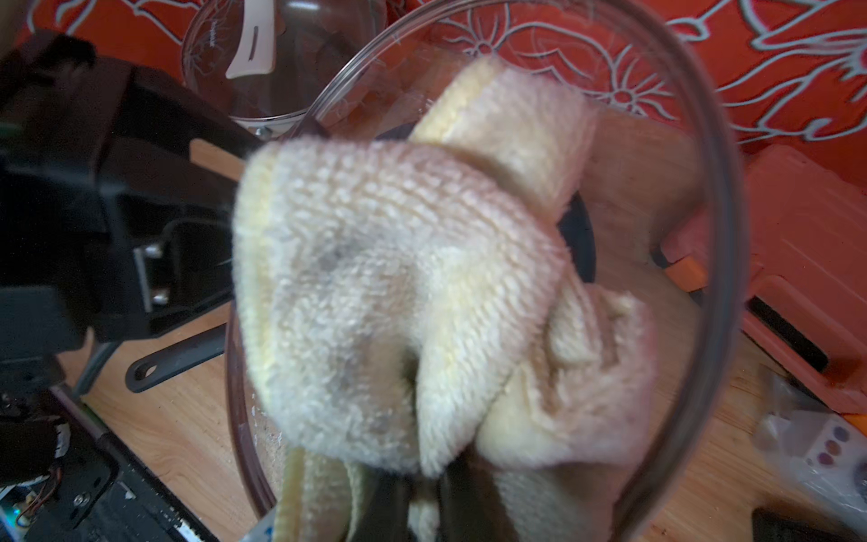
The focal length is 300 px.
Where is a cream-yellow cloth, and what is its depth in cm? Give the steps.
Pixel: (465, 356)
Edge pixels: (244, 346), (602, 288)
Size in pixels = sqrt((602 - 244)**2 + (346 - 288)**2) = 363 px
True size ~ 7.7 cm
Distance from the camera = focal length * true size / size in pixels = 300 * 7.7 / 363 = 6.4 cm
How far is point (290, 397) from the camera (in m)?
0.06
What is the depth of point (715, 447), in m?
0.32
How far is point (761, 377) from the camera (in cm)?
33.3
